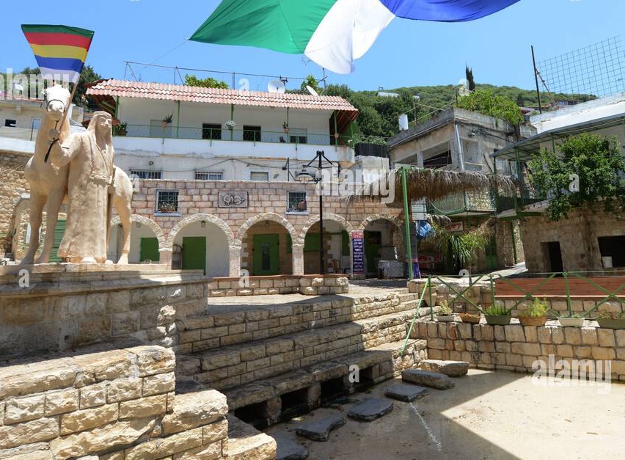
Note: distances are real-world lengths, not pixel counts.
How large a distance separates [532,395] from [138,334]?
637cm

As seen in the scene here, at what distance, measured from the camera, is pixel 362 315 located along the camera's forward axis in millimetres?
8678

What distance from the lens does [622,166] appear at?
41.9ft

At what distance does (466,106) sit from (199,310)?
25.0 metres

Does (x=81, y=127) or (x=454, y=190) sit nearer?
(x=454, y=190)

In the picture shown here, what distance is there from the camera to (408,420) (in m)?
5.69

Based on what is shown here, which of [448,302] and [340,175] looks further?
[340,175]

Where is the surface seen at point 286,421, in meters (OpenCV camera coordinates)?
(-0.34, 2.85, 5.87)

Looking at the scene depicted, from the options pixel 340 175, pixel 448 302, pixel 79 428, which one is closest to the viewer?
pixel 79 428

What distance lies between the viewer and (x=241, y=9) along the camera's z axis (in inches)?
226

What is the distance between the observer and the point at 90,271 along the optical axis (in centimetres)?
426

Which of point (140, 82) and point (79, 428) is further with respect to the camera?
point (140, 82)

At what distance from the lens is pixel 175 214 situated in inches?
629

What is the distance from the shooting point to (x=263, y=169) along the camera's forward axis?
69.8ft

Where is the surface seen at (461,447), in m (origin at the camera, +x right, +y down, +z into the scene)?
(1.91, 2.77, 4.74)

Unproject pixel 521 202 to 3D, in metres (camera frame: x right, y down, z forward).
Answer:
(8.99, -1.19, 15.30)

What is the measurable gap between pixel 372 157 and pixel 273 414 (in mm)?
20243

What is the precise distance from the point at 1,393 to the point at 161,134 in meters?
20.2

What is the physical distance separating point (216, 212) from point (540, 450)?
556 inches

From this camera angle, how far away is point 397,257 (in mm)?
18566

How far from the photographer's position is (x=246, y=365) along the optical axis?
588 cm

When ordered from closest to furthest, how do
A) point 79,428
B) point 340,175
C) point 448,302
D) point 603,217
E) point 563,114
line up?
point 79,428
point 448,302
point 603,217
point 563,114
point 340,175

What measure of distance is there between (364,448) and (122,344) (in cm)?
316
